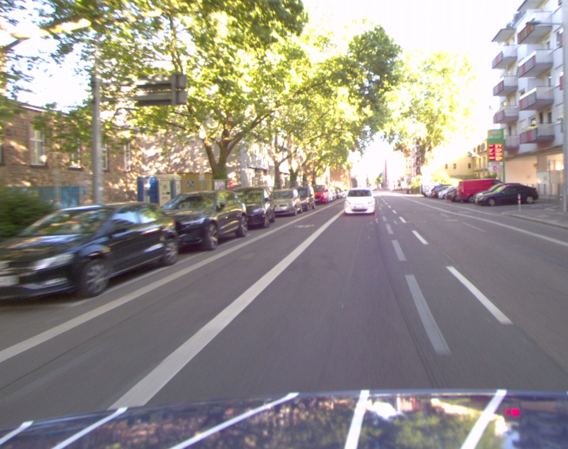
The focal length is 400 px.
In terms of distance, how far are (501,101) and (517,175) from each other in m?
8.07

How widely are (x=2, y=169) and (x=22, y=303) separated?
28177 mm

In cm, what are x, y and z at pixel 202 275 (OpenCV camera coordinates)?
(-155, 99, 892)

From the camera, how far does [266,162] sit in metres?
51.7

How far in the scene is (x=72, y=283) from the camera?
6633 mm

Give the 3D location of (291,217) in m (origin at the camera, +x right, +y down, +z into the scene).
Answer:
(0.65, -0.48, 23.97)

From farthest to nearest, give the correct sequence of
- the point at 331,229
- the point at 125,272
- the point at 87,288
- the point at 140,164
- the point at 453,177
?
the point at 453,177, the point at 140,164, the point at 331,229, the point at 125,272, the point at 87,288

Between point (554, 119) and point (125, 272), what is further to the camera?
point (554, 119)

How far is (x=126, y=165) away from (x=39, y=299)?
3944cm

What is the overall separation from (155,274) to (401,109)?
66.5m

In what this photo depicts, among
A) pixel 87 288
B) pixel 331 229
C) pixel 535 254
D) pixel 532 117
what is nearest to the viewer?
pixel 87 288

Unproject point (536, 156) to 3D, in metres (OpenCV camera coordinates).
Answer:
(22.33, -5.94, 31.68)

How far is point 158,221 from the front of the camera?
9.39 metres

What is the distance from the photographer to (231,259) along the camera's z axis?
10459mm

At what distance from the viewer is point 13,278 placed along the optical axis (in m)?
6.49

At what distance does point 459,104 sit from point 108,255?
64144 millimetres

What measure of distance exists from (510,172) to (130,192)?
129 ft

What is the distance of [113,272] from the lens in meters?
7.61

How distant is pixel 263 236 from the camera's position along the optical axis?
15.1 meters

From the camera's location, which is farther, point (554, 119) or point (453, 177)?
point (453, 177)

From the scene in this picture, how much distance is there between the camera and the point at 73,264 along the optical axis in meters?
6.81

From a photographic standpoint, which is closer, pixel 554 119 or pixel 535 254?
pixel 535 254

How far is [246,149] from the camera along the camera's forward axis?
44158 mm
